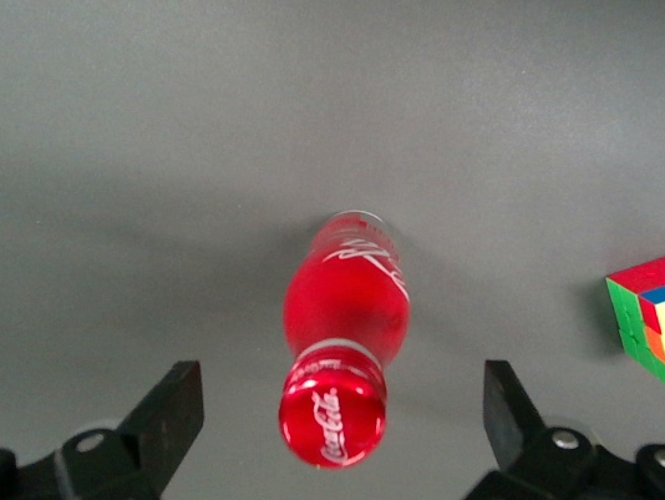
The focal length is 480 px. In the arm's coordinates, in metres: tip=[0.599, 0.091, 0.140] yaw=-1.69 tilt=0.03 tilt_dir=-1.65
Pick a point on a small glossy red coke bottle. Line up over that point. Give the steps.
Small glossy red coke bottle: at (341, 323)
Where the gripper would land: (338, 369)
Error right in the image ≈ 0.001 m
Error up in the image ≈ 0.016 m
Image right, in the arm's axes = (cos(yaw), sin(yaw)) = (cos(-1.69), sin(-1.69)) = (-0.119, -0.993)
Image up, in the arm's axes = (-sin(yaw), cos(yaw)) = (0.993, -0.119)
Move = error right · image right + error up · image up = 0.001 · (-0.119, -0.993) + 0.016 · (0.993, -0.119) = (0.016, -0.003) m
Goal = tip + move = (0.599, 0.091) + (0.016, -0.003) = (0.615, 0.088) m
Distance to move = √(0.016² + (-0.003)²) = 0.016 m
Lined up to begin with (within 0.02 m)? 0.016 < 0.02, so yes
